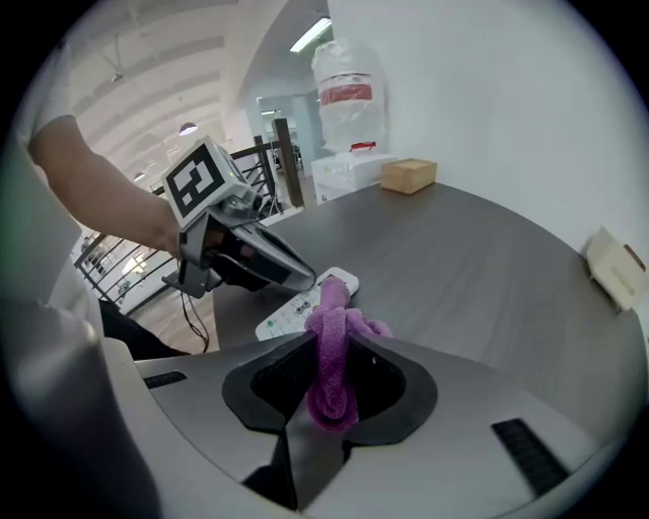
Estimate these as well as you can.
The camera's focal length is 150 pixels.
distance camera the remote seen at x=295, y=310 16.0 cm
Guess how far pixel x=435, y=162 is from the lens. 45.4 cm
What's the z-distance of the cloth seen at x=340, y=322 from the camera? 10.1 cm
I'd like the distance from the camera to pixel x=208, y=137. 9.3 cm
What's the camera-distance offset of pixel x=433, y=303 beyond pixel x=334, y=366? 7.3 cm
